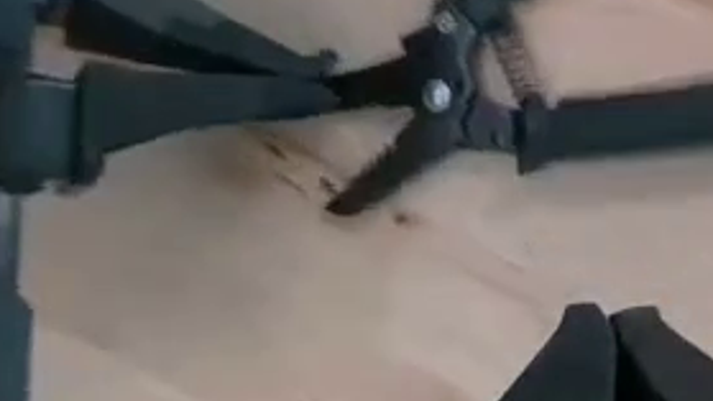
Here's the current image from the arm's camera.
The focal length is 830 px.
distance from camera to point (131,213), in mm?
Approximately 298mm.

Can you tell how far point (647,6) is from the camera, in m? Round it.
Approximately 0.22m.

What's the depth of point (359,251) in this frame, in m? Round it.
Approximately 0.27m.

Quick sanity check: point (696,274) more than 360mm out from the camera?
No.

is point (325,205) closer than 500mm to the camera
Yes.

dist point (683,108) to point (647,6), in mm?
Approximately 33mm.

